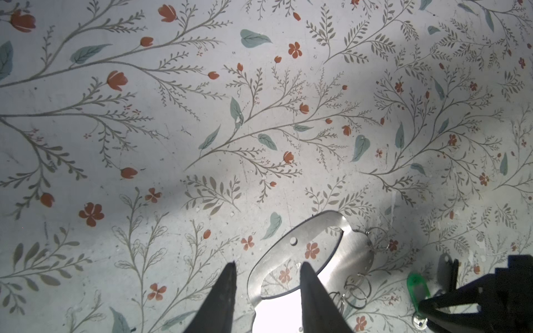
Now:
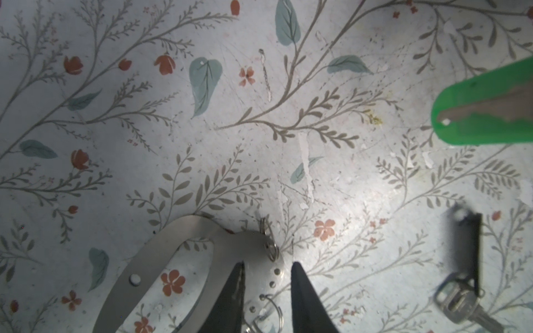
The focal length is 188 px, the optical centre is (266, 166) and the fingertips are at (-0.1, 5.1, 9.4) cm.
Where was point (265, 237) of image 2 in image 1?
[368, 239]
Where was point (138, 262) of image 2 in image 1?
[298, 230]
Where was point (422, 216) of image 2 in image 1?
[432, 253]
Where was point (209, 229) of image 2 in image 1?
[344, 224]
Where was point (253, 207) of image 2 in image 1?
[364, 220]
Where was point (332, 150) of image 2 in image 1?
[404, 205]
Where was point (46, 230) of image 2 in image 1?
[251, 190]
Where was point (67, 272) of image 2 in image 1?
[252, 222]
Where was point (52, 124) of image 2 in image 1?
[281, 132]
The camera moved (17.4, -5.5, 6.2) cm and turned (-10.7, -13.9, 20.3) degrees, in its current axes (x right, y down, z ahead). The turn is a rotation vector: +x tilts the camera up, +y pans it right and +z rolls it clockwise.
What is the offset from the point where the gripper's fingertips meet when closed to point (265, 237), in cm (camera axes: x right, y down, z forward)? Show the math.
In image 1: (368, 239)
Lens distortion: small
Without the rotation = (368, 239) rotated by (10.7, 13.9, -20.3) degrees = (448, 158)
Parallax in x = 448 - 265 = 183 px
Pixels from centre = 448 - 266 = 182 px
Depth = (focal length * move right - pixels from centre * move ahead) / parallax = (188 * 17.4 - 182 * 6.2) / 183 = (3271.2 - 1128.4) / 183 = 2142.8 / 183 = 11.7 cm
Right of the camera: about -0.1 cm
Down from the camera: about 4.1 cm
Offset = (right, down, depth) - fingertips = (-0.1, 4.1, 11.7) - (-0.1, 5.1, 9.4) = (0.0, -1.0, 2.3) cm
Between the fingers? no
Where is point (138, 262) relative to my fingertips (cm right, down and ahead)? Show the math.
In image 1: (298, 230)
Lens distortion: small
Without the rotation = (298, 230) rotated by (10.7, 13.9, -20.3) degrees = (360, 173)
Parallax in x = 360 - 138 = 222 px
Pixels from centre = 360 - 266 = 94 px
Depth = (focal length * move right - pixels from centre * move ahead) / parallax = (188 * 17.4 - 94 * 6.2) / 222 = (3271.2 - 582.8) / 222 = 2688.4 / 222 = 12.1 cm
Right of the camera: about -8.3 cm
Down from the camera: about 5.8 cm
Offset = (right, down, depth) - fingertips = (-8.3, 5.8, 12.1) - (-0.1, 5.1, 9.4) = (-8.2, 0.7, 2.7) cm
Between the fingers? no
